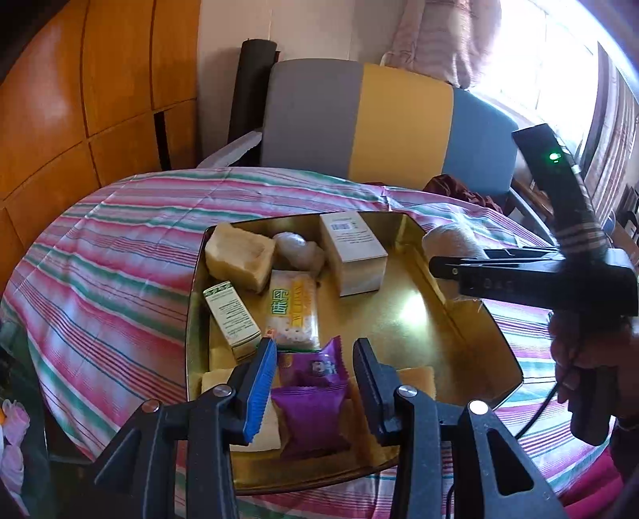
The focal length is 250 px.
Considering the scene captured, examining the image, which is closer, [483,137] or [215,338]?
[215,338]

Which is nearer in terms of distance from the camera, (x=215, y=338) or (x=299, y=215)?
(x=215, y=338)

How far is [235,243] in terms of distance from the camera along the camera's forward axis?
0.258 m

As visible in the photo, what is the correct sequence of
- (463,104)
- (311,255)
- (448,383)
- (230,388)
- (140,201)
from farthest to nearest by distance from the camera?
1. (463,104)
2. (140,201)
3. (311,255)
4. (448,383)
5. (230,388)

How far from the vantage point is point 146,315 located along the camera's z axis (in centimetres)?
23.8

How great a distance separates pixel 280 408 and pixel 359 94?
1.006m

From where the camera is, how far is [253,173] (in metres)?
0.475

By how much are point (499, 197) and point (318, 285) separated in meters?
1.047

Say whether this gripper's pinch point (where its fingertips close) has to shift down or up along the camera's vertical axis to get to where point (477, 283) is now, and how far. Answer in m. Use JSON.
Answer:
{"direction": "up", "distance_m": 0.032}

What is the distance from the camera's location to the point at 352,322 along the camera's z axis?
25.5 cm

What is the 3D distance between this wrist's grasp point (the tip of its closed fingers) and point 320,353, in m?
0.065

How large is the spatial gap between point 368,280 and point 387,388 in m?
0.192

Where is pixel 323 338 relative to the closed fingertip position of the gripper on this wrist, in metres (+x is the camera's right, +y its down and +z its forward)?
(0.009, 0.025, 0.108)

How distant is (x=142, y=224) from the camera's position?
1.191 feet

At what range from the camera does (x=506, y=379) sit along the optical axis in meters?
0.170

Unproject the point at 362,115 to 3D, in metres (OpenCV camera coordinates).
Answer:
(0.186, -0.624, 0.775)

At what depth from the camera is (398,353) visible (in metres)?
0.231

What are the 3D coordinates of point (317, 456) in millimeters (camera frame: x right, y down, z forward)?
(2, 143, 159)

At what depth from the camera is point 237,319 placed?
208 millimetres

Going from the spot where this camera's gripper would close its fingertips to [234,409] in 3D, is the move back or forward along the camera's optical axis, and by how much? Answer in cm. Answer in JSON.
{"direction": "back", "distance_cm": 6.2}

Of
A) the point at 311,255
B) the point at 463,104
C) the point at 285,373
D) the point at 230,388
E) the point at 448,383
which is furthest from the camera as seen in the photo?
the point at 463,104

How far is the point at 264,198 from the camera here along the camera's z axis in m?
0.425

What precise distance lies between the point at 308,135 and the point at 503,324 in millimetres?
912

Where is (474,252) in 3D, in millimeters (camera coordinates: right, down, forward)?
(134, -21, 173)

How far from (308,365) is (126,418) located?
18.5 cm

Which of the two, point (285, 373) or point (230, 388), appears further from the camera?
point (285, 373)

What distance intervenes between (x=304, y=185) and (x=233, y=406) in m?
0.463
